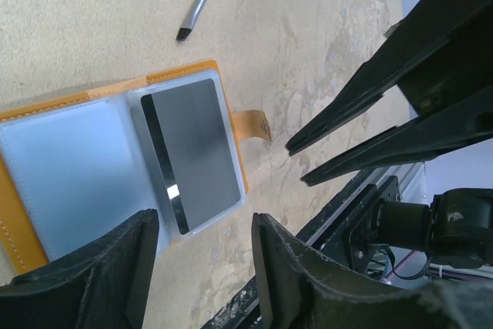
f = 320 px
Q1. how far do the fingers have to go forward to get to the grey credit card @ (195, 146)
Use centimeters. No need to be exact. Number only.
A1. 6

Q2. How much do the fingers need to go left or right to get in line with the pale blue sleeve @ (71, 168), in centimeters? No need to be exact.
A2. left: 6

Q3. Distance the end effector must still advance to come level with the pale blue sleeve @ (71, 168), in centimeters? No need to be exact. Number only.
A3. 2

